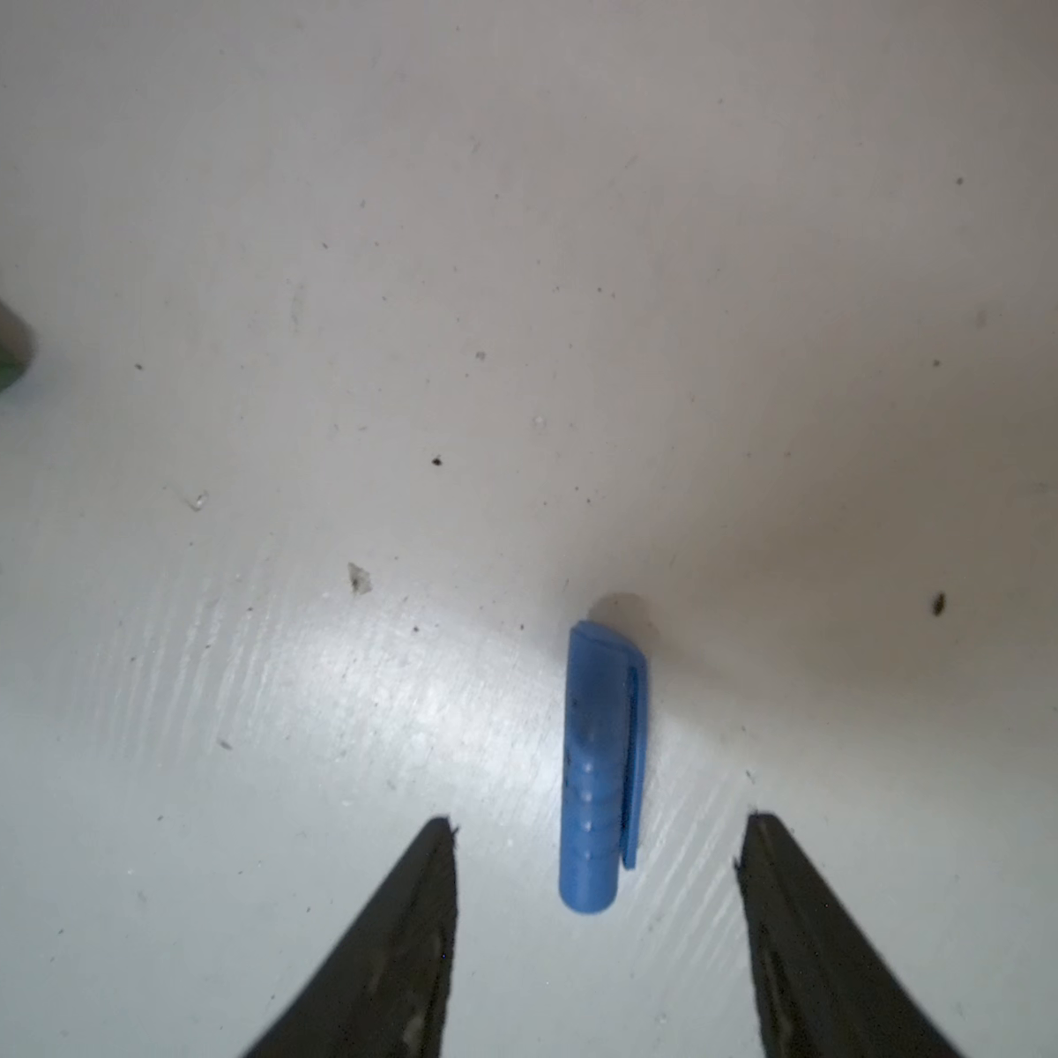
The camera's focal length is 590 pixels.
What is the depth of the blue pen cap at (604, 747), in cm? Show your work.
True size ≈ 5.7 cm
Edge pixels: (598, 911), (610, 629)
Size in the image = √((610 − 598)² + (911 − 629)²) = 282 px
Depth = focal length × true size ÷ size in the image = 590 × 5.7 ÷ 282 = 11.9 cm
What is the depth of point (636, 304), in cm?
11.6
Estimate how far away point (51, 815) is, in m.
0.144
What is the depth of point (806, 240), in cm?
11.2
